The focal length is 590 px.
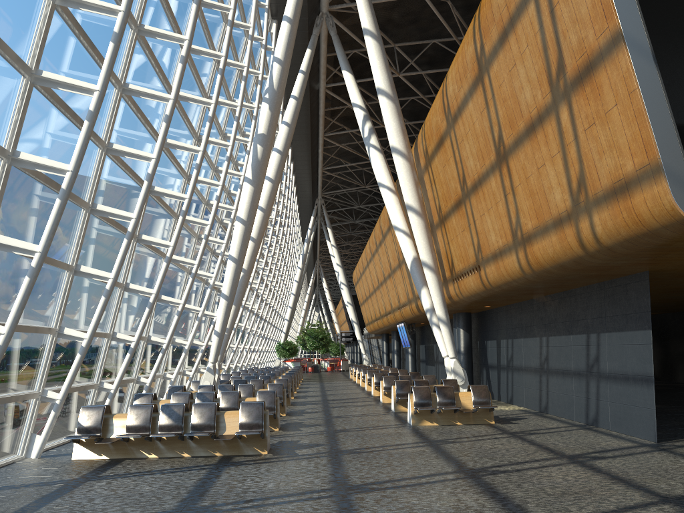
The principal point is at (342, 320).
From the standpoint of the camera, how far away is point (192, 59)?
13.9 m

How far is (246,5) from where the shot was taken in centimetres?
1798

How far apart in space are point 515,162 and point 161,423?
7.75 m

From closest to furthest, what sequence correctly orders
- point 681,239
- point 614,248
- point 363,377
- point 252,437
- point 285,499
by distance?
point 285,499 → point 681,239 → point 614,248 → point 252,437 → point 363,377

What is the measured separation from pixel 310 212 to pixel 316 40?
2998 centimetres

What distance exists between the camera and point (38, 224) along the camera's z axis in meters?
8.87

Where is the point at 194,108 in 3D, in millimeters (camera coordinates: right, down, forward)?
(-3818, -5467, 15195)

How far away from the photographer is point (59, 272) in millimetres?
9896

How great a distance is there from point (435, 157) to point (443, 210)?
1.44 metres

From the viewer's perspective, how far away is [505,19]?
31.2 ft

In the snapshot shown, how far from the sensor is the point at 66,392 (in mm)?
10107

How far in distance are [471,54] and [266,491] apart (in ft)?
29.3

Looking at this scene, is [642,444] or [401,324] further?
[401,324]

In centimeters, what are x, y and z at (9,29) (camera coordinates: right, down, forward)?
(-402, -352, 711)

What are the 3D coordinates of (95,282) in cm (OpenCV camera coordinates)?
(-482, -73, 1150)

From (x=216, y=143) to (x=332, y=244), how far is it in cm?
3349

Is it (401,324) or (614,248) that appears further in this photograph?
(401,324)

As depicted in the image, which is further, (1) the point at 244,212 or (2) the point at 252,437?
(1) the point at 244,212

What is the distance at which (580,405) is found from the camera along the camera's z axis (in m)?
13.2

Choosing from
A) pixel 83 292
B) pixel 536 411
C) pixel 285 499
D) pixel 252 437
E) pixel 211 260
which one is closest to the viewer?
pixel 285 499

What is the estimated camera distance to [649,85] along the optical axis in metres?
6.81

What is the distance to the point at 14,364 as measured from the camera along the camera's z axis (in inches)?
359

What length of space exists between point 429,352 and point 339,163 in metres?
23.0
